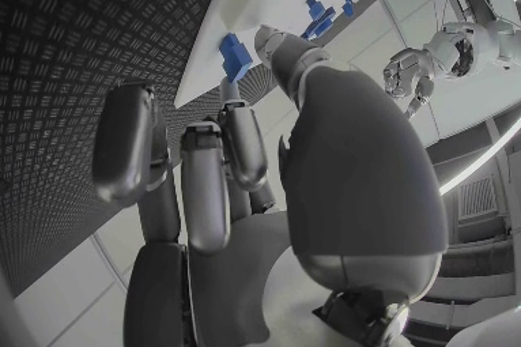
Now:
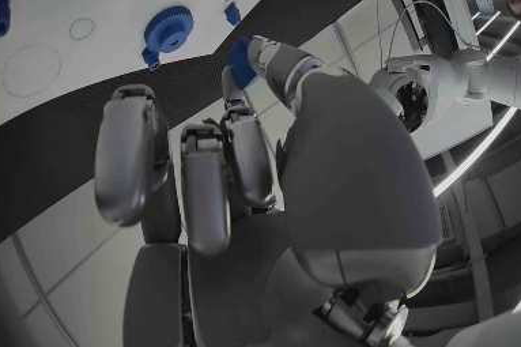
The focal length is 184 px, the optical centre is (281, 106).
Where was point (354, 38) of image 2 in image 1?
[402, 10]
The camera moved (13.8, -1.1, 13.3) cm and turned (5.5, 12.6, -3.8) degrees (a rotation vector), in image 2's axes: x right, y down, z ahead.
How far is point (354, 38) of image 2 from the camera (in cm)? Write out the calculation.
Same point in image 1: (402, 10)
Lens distortion: too large to triangulate
Depth by eye ≈ 133.1 cm
